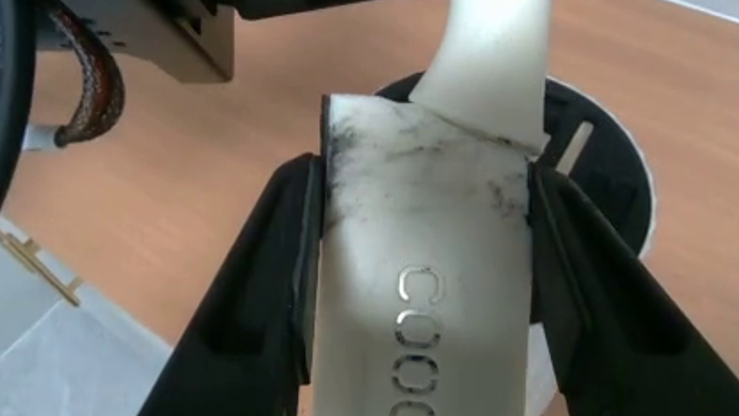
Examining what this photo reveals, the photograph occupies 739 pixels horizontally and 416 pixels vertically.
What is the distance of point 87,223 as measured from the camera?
521mm

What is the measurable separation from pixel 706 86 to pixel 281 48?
17.86 inches

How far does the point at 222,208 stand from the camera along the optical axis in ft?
1.707

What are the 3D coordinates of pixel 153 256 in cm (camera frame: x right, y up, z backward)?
(-18.1, -4.1, -49.4)

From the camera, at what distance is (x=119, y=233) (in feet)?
1.678

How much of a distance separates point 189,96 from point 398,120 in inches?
20.91

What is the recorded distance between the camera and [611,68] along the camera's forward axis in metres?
0.603

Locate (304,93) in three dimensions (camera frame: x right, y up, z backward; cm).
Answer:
(-6.7, 12.0, -60.8)

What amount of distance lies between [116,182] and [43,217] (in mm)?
69

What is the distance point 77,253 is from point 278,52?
30.2 centimetres

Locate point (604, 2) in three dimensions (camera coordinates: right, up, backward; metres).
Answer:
(0.265, 0.231, -0.640)

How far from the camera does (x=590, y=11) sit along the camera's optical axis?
643 mm

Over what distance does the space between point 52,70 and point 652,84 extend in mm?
639

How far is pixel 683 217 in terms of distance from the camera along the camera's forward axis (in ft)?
1.579

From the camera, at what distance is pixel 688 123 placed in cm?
54.7

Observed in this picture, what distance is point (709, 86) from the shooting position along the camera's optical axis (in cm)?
57.6

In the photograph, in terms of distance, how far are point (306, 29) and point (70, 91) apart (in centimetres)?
26.4

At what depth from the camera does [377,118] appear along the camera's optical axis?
0.138 meters
